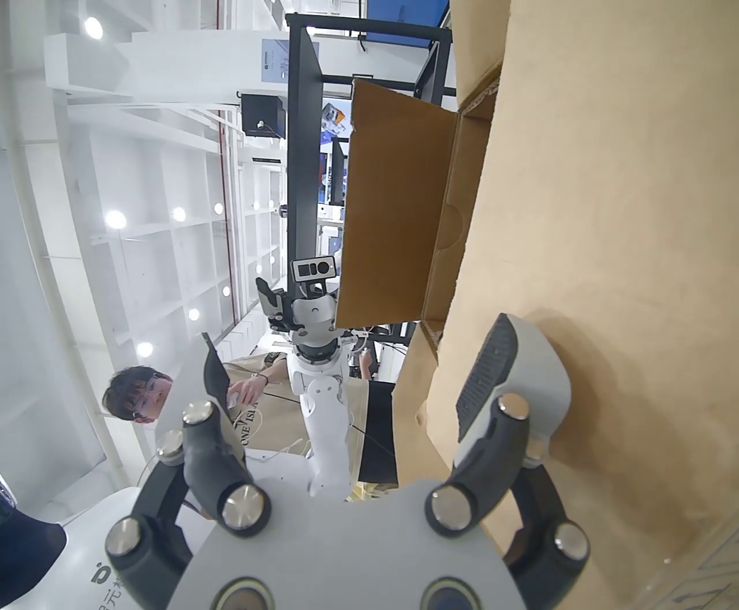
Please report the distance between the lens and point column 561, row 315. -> Approximately 9.7cm.
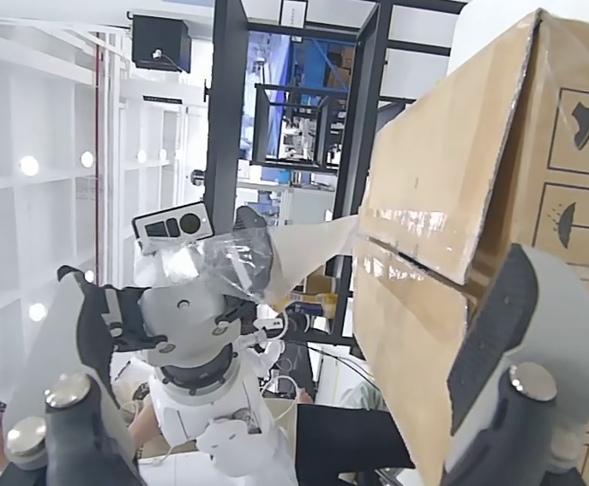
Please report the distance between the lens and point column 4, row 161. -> Approximately 421.5cm.
